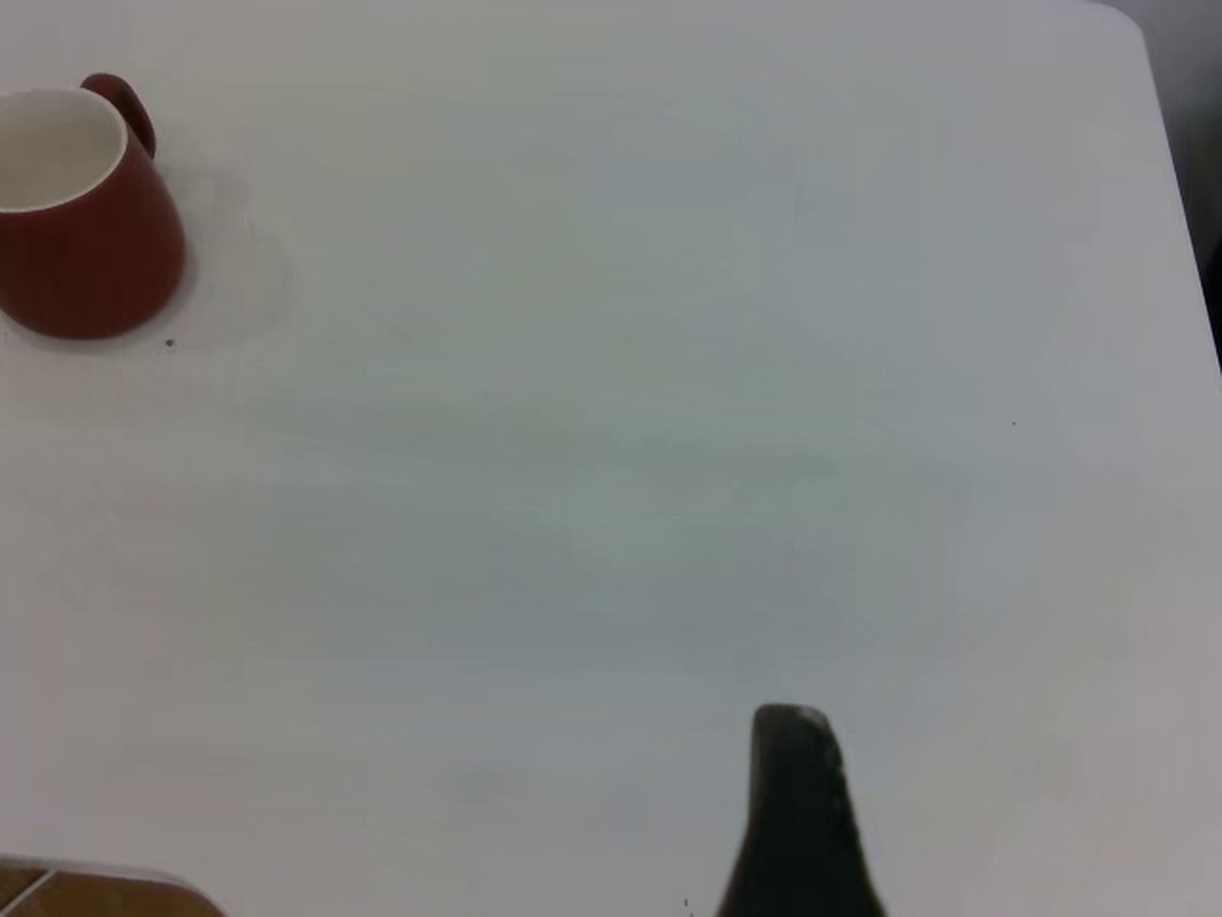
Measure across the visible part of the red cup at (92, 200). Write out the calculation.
True size ≈ 12.4 cm
Endpoints: (92, 75), (92, 339)
Size in pixels = 339 - 75 = 264 px
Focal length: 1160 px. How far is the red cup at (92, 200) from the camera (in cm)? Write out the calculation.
Depth = focal length · true size / size in pixels = 1160 · 12.4 / 264 = 54.5 cm
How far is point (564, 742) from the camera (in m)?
0.473
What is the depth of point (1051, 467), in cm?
54.5
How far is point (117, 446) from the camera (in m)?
0.535
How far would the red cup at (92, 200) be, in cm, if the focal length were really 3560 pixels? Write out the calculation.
Depth = focal length · true size / size in pixels = 3560 · 12.4 / 264 = 167.2 cm
